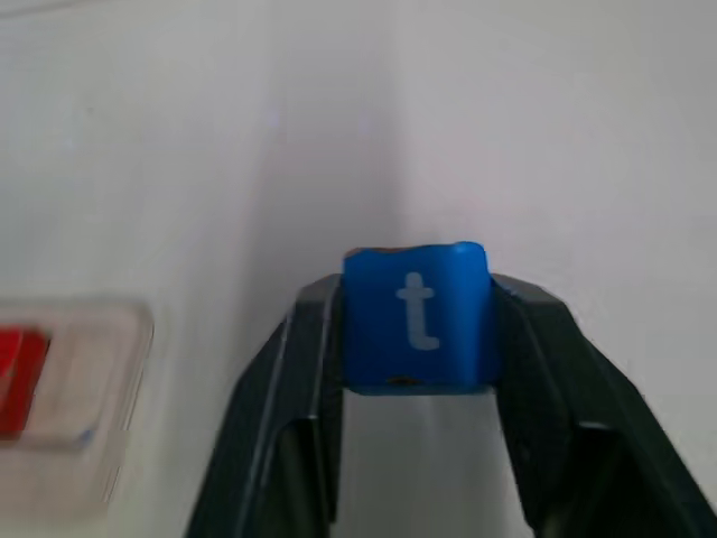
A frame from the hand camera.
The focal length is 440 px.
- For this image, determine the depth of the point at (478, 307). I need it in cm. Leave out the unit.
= 8.8
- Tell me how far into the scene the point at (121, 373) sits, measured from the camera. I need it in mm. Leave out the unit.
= 122
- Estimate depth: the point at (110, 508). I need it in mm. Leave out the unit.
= 108
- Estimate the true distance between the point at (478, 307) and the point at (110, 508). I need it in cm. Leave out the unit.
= 10.2
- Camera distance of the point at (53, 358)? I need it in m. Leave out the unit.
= 0.126
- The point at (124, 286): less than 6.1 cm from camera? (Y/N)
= N
